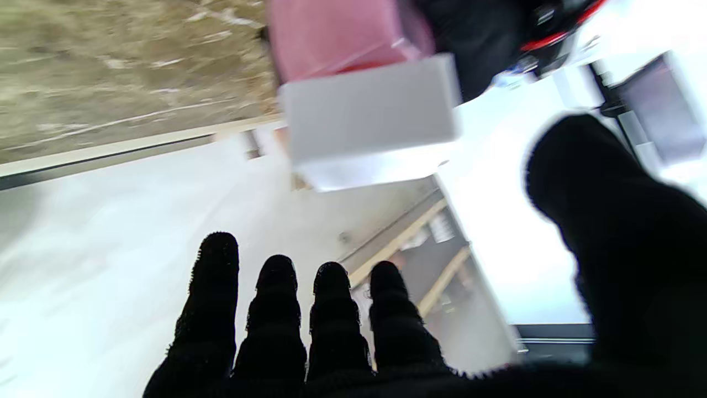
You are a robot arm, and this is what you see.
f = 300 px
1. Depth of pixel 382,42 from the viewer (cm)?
10.4
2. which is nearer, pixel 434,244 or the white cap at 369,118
white cap at 369,118
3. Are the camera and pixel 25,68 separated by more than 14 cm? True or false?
True
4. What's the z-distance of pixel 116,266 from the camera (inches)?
19.2
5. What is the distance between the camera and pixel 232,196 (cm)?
64.3
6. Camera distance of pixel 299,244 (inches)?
28.0
